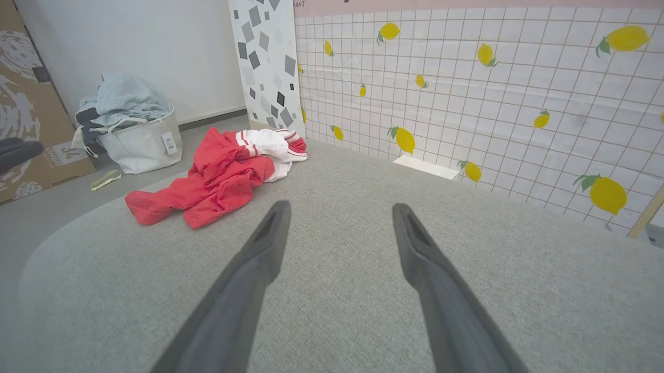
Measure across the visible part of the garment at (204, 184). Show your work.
True size ~ 16.1 cm
Edge pixels: (159, 221), (254, 145)
Apparent size = sqrt((254 - 159)**2 + (221 - 145)**2) = 122 px
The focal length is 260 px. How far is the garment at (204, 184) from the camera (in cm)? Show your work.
Depth = focal length * true size / apparent size = 260 * 16.1 / 122 = 34.3 cm
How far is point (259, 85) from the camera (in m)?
1.47
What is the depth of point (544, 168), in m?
0.71
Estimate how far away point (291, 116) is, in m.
1.39
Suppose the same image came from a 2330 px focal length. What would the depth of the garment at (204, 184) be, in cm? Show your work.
Depth = focal length * true size / apparent size = 2330 * 16.1 / 122 = 307.5 cm
